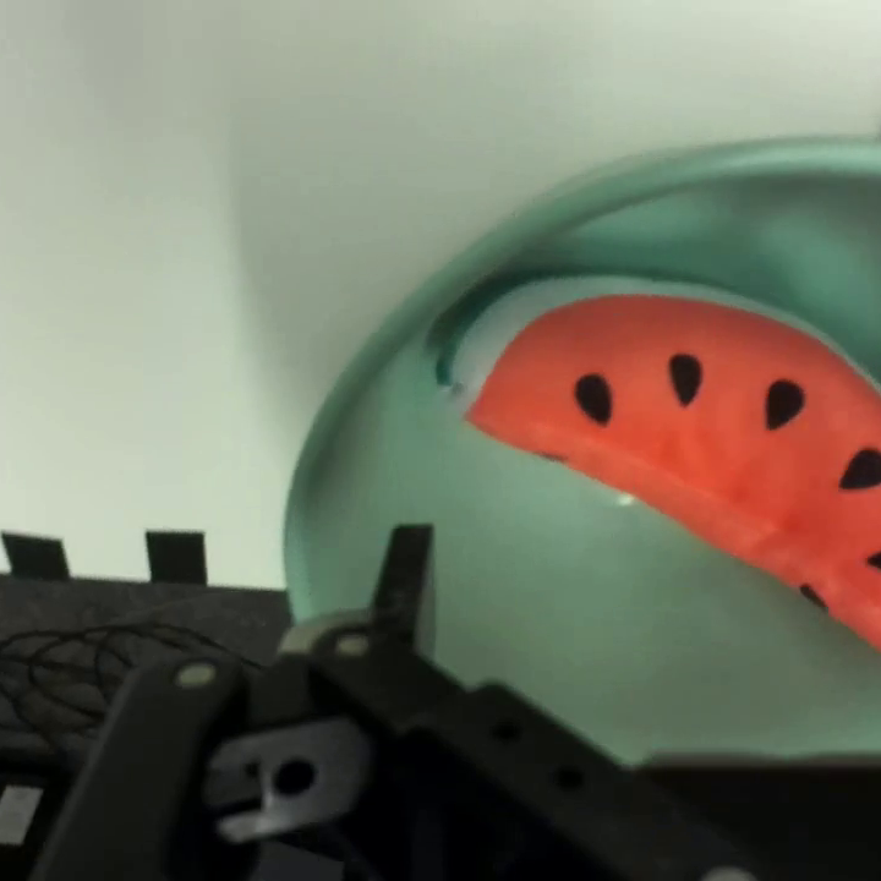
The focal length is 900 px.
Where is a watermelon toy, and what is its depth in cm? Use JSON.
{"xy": [634, 377], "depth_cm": 18.9}
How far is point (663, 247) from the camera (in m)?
0.20
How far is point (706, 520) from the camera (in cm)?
20.3
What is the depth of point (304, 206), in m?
0.21
